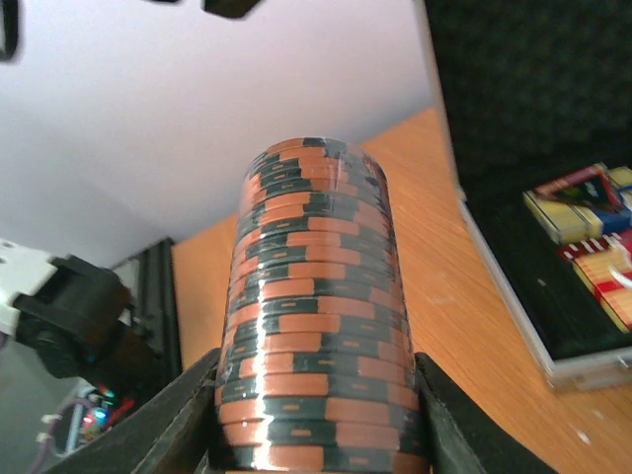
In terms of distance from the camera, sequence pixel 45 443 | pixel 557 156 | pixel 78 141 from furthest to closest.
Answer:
pixel 78 141 → pixel 45 443 → pixel 557 156

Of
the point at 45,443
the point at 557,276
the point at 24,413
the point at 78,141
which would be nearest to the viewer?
the point at 557,276

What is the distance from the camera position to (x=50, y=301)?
32.3 centimetres

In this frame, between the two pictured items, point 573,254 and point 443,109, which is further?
point 443,109

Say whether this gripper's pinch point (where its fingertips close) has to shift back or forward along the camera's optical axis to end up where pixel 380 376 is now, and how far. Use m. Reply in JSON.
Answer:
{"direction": "back", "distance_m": 0.033}

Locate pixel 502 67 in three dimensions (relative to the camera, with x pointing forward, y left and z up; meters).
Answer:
(0.324, -0.158, 0.142)

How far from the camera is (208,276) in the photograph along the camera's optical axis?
530 mm

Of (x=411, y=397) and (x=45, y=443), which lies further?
(x=45, y=443)

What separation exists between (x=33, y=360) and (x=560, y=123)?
2.347ft

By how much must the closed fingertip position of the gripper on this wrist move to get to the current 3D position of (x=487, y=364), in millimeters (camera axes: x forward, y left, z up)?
(192, -127, -65)

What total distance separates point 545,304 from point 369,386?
0.966 feet

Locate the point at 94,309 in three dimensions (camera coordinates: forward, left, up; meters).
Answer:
(0.339, 0.196, -0.066)

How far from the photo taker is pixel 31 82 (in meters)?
0.53

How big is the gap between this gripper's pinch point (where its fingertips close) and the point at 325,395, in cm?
3.8

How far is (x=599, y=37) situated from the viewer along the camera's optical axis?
0.31m

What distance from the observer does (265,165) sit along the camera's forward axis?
0.298 ft

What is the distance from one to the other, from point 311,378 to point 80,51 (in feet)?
2.08

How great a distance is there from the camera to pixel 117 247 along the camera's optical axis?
0.67 m

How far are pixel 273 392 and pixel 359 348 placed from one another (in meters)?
0.02

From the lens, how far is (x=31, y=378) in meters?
0.51

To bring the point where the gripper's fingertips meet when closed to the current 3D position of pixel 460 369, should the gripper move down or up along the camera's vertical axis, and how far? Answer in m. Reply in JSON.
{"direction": "down", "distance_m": 0.070}

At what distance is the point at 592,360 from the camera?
0.23 meters

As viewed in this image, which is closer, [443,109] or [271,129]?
[443,109]

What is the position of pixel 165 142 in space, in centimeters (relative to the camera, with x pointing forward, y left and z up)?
(62.0, 24.2, 14.9)

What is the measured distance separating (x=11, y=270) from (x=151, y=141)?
0.34m

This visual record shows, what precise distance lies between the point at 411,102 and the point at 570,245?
0.49 metres

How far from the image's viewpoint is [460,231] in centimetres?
40.7
